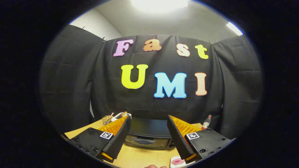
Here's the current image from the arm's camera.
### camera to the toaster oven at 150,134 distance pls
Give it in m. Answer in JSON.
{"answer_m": 0.329}

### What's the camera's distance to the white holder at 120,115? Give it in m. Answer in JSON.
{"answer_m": 0.590}

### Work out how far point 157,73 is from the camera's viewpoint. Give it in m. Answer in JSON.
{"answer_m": 0.799}

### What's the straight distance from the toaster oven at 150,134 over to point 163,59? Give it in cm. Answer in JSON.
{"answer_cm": 82.9}

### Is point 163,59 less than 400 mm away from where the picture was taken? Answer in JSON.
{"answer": false}

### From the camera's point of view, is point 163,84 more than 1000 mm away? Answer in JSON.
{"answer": false}

